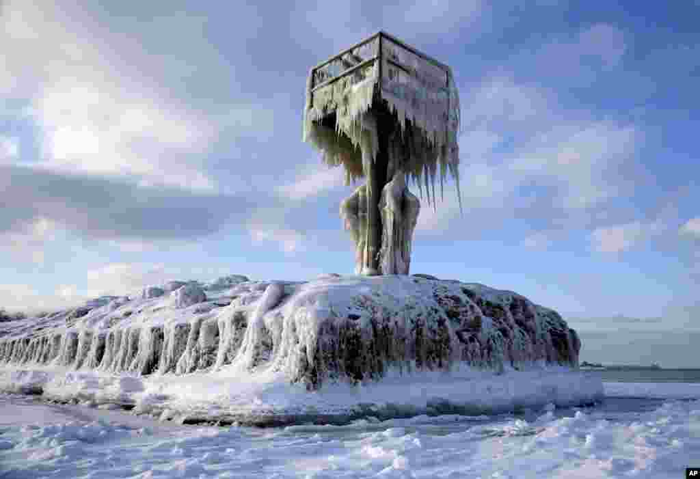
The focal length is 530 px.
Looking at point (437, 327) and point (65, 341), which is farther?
point (65, 341)

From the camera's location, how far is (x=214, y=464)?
5.63 metres

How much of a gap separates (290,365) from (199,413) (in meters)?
1.87

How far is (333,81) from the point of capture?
17.0 m

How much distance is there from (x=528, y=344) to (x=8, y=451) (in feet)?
37.5

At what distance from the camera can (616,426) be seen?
7664 millimetres

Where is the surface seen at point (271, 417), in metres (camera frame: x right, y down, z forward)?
(-1.36, 3.06, 9.03)

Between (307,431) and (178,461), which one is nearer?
(178,461)

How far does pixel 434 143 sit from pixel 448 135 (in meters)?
0.54

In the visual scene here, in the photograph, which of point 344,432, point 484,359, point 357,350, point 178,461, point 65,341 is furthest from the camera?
point 65,341

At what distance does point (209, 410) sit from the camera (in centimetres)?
962

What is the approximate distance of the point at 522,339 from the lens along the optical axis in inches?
533

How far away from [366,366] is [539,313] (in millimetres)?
6764

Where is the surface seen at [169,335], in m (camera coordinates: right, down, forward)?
(-4.46, 2.37, 13.02)

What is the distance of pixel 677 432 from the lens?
6.98 m

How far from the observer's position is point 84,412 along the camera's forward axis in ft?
39.0

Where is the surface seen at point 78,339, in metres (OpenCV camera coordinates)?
(-9.05, 3.33, 17.56)

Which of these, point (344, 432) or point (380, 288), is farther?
point (380, 288)

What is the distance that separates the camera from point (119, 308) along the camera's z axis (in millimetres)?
18328

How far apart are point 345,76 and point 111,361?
11043 millimetres

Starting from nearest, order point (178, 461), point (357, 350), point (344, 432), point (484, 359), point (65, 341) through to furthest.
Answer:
point (178, 461) < point (344, 432) < point (357, 350) < point (484, 359) < point (65, 341)

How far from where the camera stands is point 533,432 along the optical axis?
25.0 feet

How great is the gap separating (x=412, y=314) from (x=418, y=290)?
107 cm
